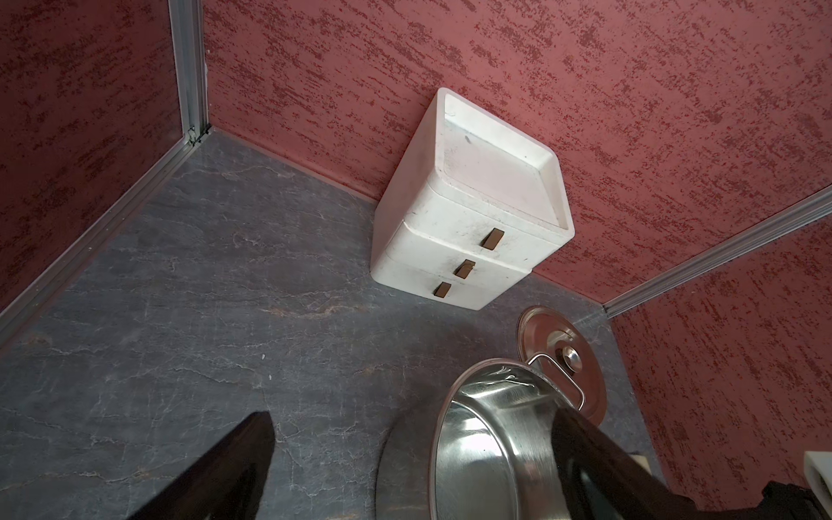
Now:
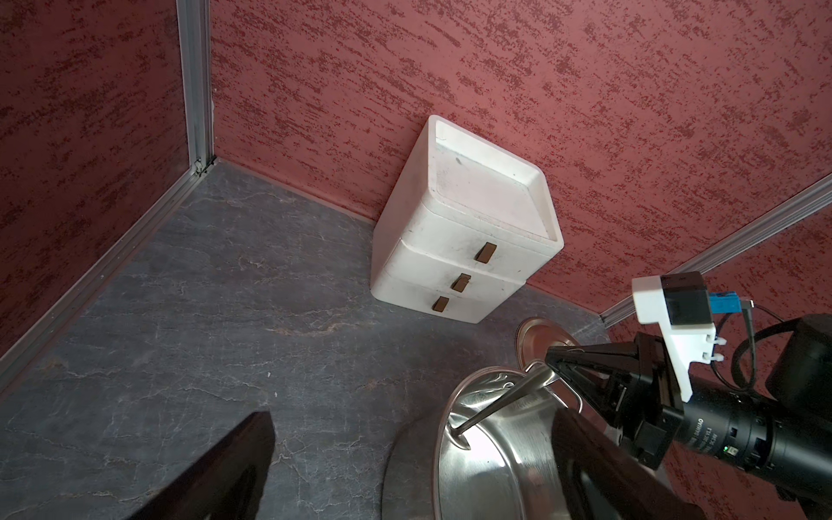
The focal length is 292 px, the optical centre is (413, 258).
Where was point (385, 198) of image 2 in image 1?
[389, 176]
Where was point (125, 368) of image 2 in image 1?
[113, 346]
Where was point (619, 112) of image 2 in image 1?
[644, 92]
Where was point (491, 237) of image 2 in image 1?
[499, 222]
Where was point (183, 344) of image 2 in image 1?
[174, 322]
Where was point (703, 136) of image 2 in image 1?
[732, 122]
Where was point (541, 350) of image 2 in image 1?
[542, 339]
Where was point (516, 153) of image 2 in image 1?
[529, 133]
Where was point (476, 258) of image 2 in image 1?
[482, 244]
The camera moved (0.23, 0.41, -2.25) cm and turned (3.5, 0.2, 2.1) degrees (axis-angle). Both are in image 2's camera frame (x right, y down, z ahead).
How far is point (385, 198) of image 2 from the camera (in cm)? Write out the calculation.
In image 1: (389, 176)
Lens distortion: small
Corrected for the turn = (389, 176) rotated by (-3.5, -0.2, -2.1) degrees = (386, 196)
Disparity in y = 196 − 198 = -2 px, too small to triangulate
Estimated depth ≈ 68.9 cm
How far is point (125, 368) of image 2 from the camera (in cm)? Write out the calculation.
In image 1: (113, 346)
Lens distortion: small
Corrected for the turn = (113, 346) rotated by (-3.5, -0.2, -2.1) degrees = (108, 378)
Disparity in x = 108 − 125 = -17 px
Pixels from centre = 108 − 413 = -305 px
Depth = (focal length × move right − pixels from centre × move ahead) ÷ disparity = (292 × 0.23 − (-305) × (-2.25)) ÷ (-17) = (67.16 − 686.25) ÷ (-17) = -619.09 ÷ (-17) = 36.4 cm
